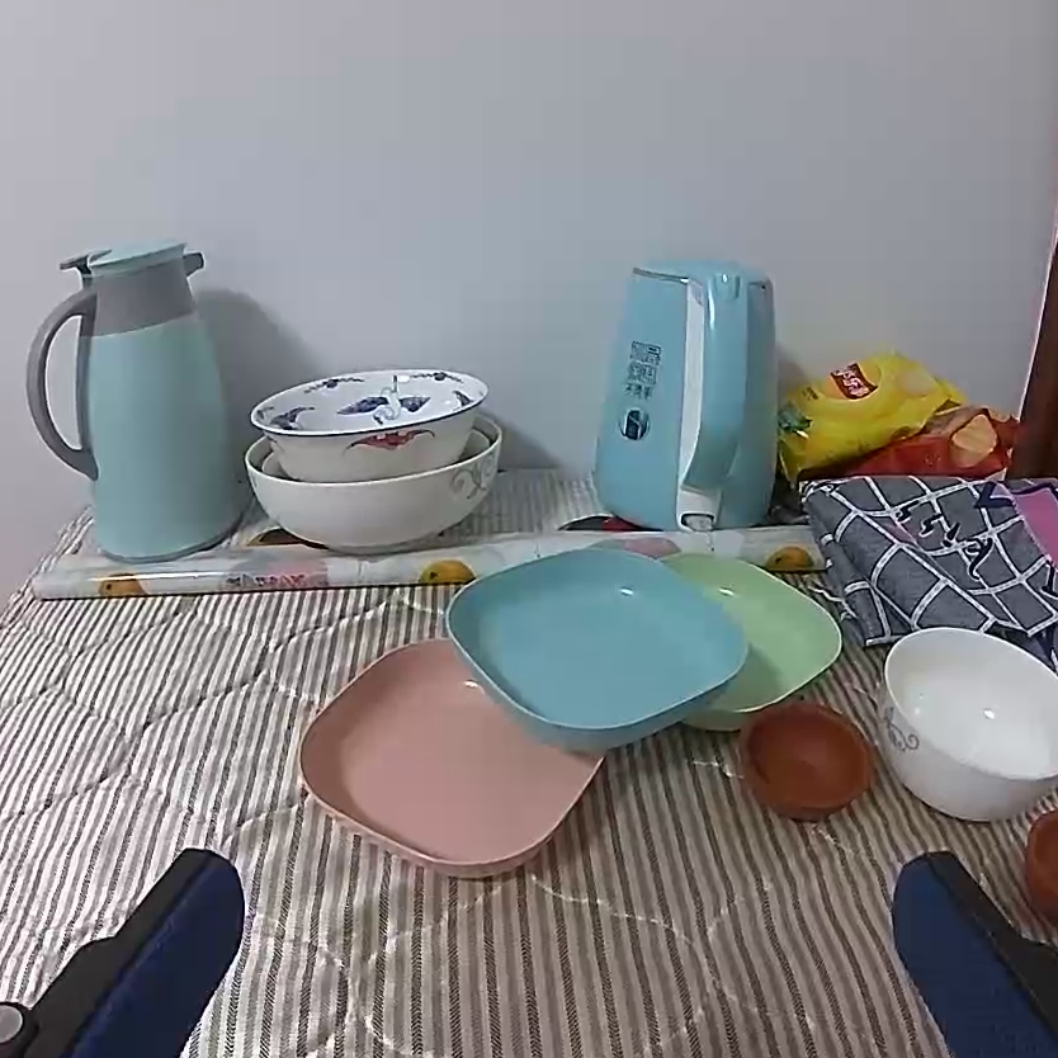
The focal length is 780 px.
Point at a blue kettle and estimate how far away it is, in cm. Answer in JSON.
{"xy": [692, 402], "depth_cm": 52.6}
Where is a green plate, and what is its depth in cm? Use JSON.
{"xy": [789, 631], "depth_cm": 49.2}
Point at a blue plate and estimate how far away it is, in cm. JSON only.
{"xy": [599, 648], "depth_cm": 43.3}
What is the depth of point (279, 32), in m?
0.459
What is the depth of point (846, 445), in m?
0.615
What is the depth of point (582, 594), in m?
0.464
